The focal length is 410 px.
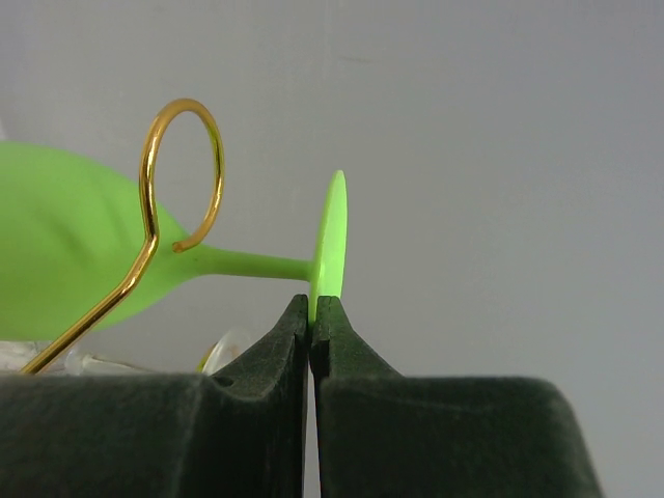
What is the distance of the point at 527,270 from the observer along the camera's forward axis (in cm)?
32.1

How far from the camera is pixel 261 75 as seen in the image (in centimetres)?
30.1

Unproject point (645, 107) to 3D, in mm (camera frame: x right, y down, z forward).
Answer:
(196, -90, 254)

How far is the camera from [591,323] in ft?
1.07

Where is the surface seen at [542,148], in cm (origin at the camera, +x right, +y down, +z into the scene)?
(14.3, -7.0, 27.9)

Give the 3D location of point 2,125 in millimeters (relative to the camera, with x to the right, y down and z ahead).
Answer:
(-301, -114, 367)

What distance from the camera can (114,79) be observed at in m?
0.33

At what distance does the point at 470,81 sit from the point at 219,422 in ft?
0.94

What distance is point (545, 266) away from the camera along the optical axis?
0.32 meters

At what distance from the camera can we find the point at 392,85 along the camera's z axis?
28.5 centimetres

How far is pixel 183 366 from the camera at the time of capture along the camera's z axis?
1.528ft

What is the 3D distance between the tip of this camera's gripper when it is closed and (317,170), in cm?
19.4

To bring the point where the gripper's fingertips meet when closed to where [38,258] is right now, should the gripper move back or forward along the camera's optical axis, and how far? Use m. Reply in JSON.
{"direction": "back", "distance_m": 0.024}

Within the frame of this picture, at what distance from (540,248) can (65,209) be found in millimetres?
303

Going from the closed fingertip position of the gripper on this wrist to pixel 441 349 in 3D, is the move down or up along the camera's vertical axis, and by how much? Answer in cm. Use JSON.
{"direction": "down", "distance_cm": 7.2}

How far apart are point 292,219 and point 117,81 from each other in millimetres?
179

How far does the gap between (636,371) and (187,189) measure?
41.3cm

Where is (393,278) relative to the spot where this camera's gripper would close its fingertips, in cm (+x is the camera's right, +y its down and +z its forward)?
(5.8, 0.6, 20.4)

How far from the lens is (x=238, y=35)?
0.961ft

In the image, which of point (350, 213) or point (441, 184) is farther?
point (350, 213)

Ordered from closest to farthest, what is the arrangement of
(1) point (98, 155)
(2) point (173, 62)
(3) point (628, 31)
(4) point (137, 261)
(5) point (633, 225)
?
(4) point (137, 261) → (3) point (628, 31) → (5) point (633, 225) → (2) point (173, 62) → (1) point (98, 155)

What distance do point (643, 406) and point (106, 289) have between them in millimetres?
426

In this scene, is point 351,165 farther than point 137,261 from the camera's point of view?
Yes

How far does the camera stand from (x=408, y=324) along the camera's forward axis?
14.61 inches

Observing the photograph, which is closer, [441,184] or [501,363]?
[441,184]

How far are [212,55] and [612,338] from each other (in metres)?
0.39

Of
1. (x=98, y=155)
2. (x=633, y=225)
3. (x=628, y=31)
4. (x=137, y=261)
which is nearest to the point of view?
(x=137, y=261)
